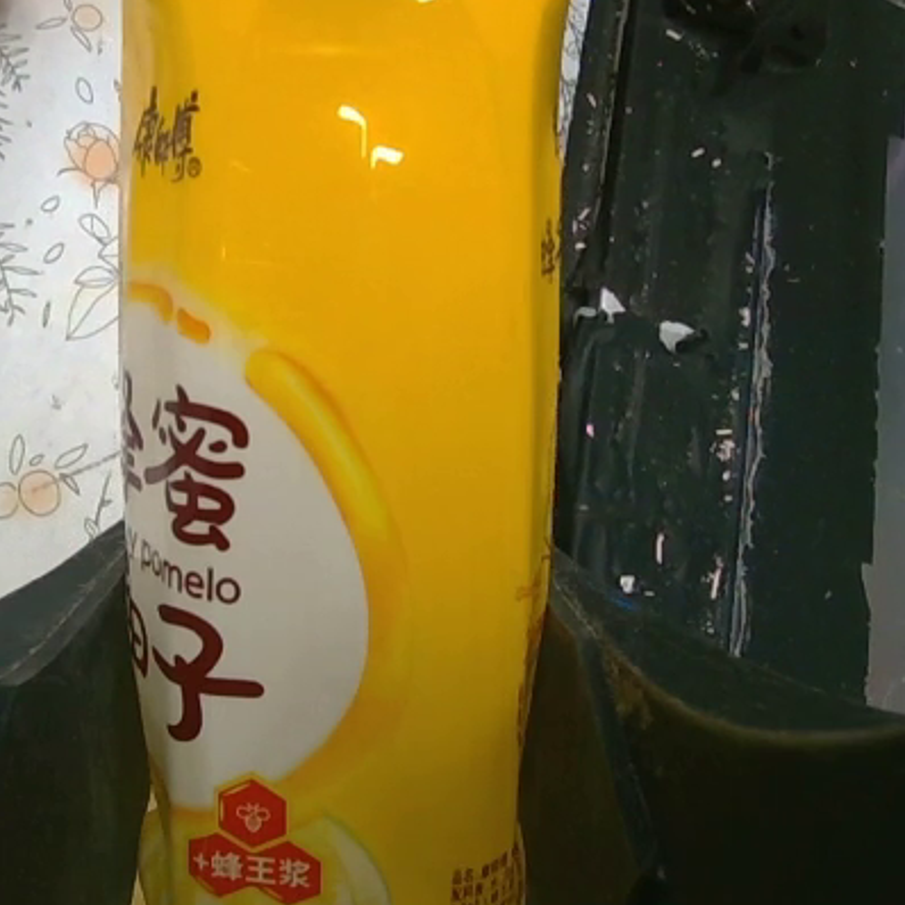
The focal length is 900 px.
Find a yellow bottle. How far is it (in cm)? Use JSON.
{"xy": [342, 37], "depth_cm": 7.3}
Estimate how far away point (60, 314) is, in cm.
26.0
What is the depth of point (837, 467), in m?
0.324
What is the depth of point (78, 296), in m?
0.263
